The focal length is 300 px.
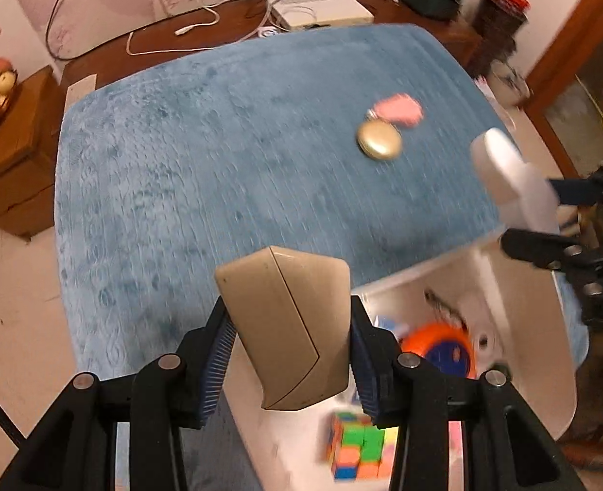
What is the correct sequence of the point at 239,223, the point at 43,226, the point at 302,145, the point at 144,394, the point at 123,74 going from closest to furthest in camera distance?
the point at 144,394 → the point at 239,223 → the point at 302,145 → the point at 123,74 → the point at 43,226

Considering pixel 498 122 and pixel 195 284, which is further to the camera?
pixel 498 122

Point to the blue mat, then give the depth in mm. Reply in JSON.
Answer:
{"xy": [213, 155], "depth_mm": 317}

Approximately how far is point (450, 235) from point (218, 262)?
25.5 centimetres

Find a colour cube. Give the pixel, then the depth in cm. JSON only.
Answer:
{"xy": [359, 447], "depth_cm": 20.0}

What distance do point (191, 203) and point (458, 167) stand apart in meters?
0.327

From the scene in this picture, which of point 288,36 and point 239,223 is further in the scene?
point 288,36

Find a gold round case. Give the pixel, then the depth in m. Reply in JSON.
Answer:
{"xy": [379, 139], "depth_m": 0.321}

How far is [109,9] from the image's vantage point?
63.6cm

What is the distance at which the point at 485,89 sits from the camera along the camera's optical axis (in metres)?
1.048

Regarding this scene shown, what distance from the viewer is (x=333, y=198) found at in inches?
12.34

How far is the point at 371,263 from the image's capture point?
29.7 cm

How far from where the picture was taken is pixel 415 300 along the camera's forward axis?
0.284 m

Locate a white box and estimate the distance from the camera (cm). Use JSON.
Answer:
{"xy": [318, 12], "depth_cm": 77.1}

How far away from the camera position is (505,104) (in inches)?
47.48

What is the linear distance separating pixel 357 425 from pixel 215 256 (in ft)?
0.670

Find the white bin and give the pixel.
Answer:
[543,301]

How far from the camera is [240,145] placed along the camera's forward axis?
0.323 meters

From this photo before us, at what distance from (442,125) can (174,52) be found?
839mm

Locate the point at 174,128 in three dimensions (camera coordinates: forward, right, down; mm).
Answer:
(324, -156, -143)

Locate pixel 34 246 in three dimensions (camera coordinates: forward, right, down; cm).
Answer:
(87.9, -111.0, 2.7)

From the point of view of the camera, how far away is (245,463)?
235mm
